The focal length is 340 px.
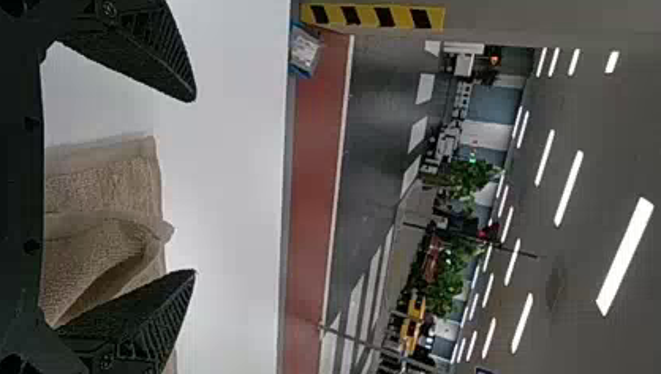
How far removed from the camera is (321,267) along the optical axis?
340.1 cm

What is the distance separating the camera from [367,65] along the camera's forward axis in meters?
3.35

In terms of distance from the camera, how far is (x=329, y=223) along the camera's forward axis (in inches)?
131.21

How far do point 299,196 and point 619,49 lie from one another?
217.2 centimetres

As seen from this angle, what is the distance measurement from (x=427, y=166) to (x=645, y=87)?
5.54 metres

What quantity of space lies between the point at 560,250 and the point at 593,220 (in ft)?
3.77

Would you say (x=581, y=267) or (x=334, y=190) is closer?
(x=334, y=190)

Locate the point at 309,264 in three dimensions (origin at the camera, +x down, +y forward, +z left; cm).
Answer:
(70.0, 310.1, 19.2)

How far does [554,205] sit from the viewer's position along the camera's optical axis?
616.0 centimetres

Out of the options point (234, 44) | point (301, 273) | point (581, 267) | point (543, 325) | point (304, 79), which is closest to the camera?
point (234, 44)

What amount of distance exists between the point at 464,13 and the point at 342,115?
4.943 feet

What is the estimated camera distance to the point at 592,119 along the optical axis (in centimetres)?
515.7

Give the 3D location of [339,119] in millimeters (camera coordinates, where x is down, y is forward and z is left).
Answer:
(-593, 2984, -76)

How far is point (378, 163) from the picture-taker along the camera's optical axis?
4609 mm

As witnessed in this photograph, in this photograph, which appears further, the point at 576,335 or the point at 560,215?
the point at 560,215

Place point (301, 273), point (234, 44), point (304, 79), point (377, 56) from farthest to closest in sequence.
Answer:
point (377, 56), point (301, 273), point (304, 79), point (234, 44)

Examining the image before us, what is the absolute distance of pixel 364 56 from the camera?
3227 mm

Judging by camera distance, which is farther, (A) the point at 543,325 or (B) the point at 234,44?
(A) the point at 543,325

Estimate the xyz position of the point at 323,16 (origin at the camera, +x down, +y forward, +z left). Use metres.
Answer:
(-0.962, 1.914, 0.040)

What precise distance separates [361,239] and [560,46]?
10.375 ft

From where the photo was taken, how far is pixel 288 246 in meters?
2.63

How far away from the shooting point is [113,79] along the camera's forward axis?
24.3cm

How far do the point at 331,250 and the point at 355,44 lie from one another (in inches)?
77.86
